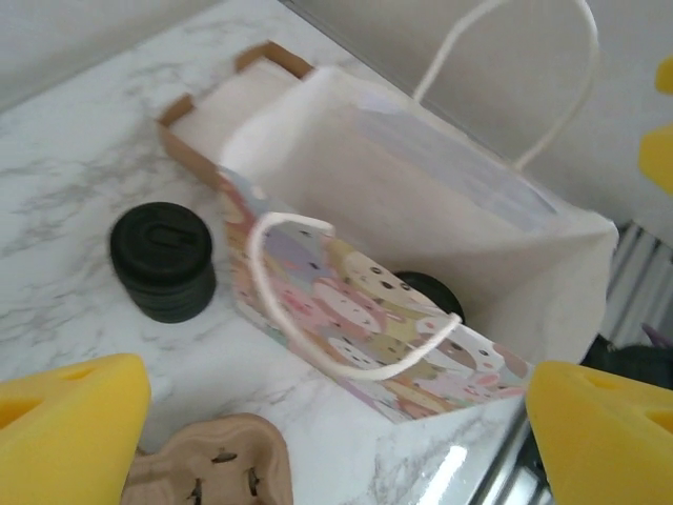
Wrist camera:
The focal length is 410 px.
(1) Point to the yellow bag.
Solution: Yellow bag not found
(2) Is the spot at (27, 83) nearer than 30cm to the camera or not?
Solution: No
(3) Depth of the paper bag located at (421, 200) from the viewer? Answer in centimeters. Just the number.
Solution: 32.4
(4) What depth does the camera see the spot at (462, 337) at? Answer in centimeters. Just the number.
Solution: 20.8
